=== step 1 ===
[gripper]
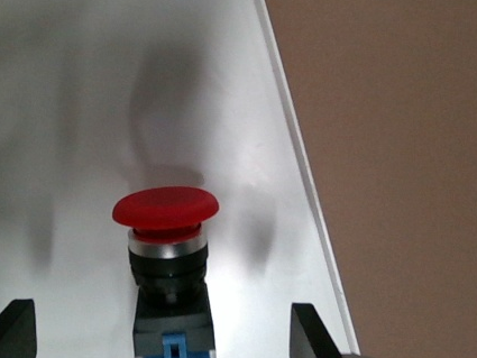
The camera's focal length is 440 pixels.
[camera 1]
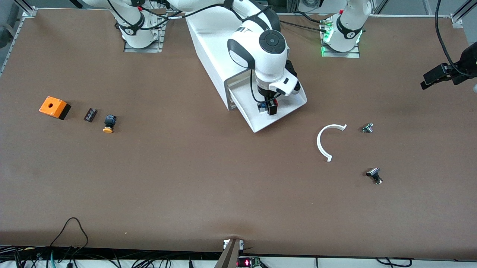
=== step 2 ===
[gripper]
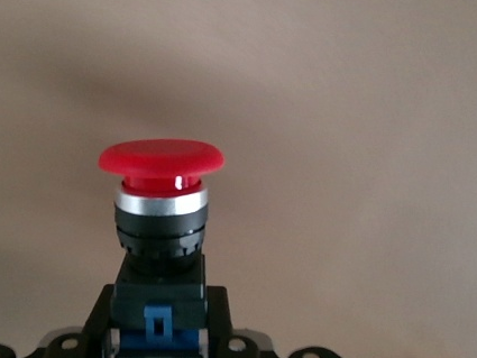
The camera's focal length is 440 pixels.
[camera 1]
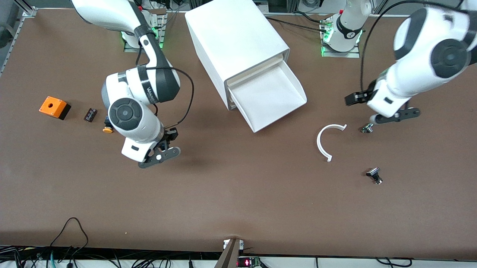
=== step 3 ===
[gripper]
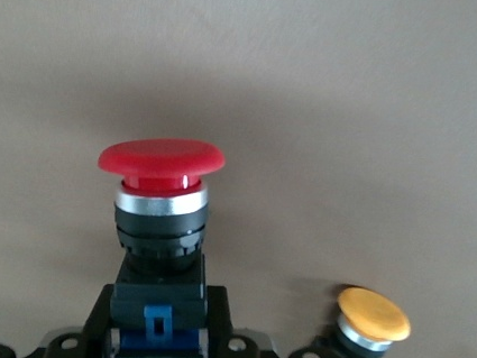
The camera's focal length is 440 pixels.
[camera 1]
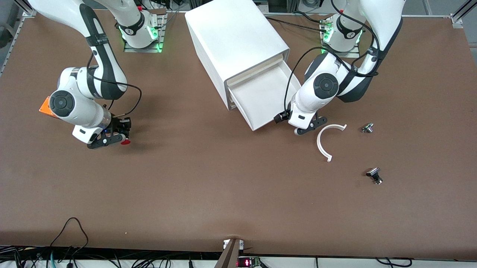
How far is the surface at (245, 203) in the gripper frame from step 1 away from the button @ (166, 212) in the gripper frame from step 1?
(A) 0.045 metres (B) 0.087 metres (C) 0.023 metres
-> A
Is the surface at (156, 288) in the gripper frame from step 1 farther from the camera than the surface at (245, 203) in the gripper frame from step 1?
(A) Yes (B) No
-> B
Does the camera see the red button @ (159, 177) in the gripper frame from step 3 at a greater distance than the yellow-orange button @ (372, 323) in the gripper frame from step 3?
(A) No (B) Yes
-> A
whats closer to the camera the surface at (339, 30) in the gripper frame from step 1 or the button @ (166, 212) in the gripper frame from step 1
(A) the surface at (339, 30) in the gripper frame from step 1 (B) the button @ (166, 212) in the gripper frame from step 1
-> B
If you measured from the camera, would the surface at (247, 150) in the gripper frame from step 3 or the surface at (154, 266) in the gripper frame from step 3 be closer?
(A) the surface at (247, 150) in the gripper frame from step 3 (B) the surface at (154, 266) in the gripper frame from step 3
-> B
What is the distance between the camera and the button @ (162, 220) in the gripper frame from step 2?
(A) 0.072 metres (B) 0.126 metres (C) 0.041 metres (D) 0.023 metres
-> B
